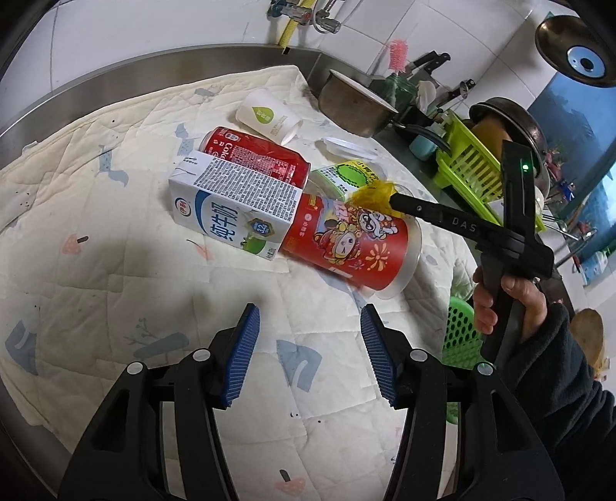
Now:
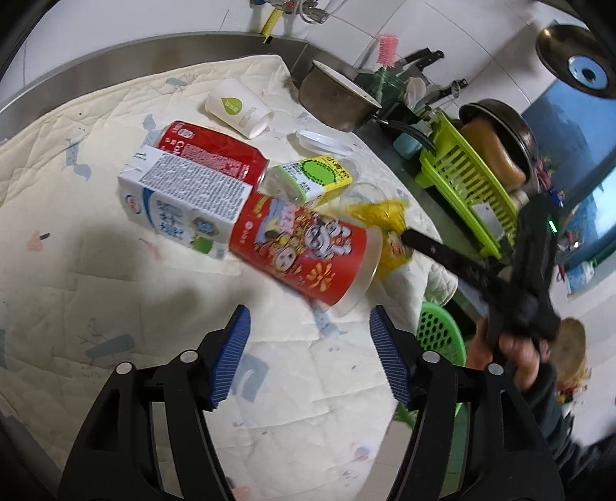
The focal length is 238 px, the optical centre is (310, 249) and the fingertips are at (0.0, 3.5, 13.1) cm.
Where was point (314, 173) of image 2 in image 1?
[348, 176]
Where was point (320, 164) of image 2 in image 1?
[352, 168]
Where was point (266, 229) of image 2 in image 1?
[325, 219]
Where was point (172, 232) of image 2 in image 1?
[223, 234]
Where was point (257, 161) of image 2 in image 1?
[300, 164]
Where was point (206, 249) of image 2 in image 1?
[256, 249]
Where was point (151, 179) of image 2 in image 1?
[206, 183]
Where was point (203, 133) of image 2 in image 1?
[247, 137]
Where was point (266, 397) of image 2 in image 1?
[321, 386]
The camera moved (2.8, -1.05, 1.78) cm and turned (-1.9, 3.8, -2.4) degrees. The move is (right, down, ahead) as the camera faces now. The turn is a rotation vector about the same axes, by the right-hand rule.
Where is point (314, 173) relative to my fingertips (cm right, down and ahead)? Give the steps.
Same point in image 1: (348, 176)
Lens distortion: too large to triangulate
Depth ≈ 26.4 cm
Right of the camera ≈ 0.4 cm
Down from the camera ≈ -8.7 cm
From the fingertips = (right, down, depth) - fingertips = (0.4, -8.7, 26.4) - (0.0, 3.5, 13.1) = (0.4, -12.2, 13.3) cm
Is that point where the fingertips would close? no
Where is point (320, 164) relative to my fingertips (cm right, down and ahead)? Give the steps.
Same point in image 1: (352, 168)
Lens distortion: too large to triangulate
Depth ≈ 28.1 cm
Right of the camera ≈ 1.3 cm
Down from the camera ≈ -10.5 cm
From the fingertips = (right, down, depth) - fingertips = (1.3, -10.5, 28.1) - (0.0, 3.5, 13.1) = (1.3, -14.0, 15.0) cm
Is that point where the fingertips would close? no
